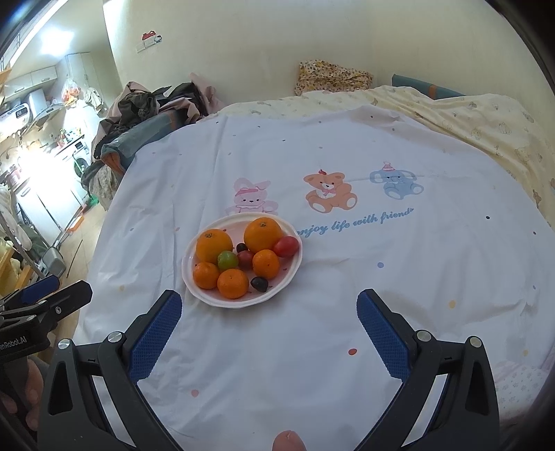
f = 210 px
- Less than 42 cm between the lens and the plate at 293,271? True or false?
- True
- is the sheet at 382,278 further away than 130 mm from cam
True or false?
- True
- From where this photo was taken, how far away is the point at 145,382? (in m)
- 0.198 m
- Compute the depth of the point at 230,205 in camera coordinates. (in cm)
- 45.7 cm
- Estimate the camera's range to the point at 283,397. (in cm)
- 18.1 cm
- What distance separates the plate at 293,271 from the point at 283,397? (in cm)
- 17.0 cm
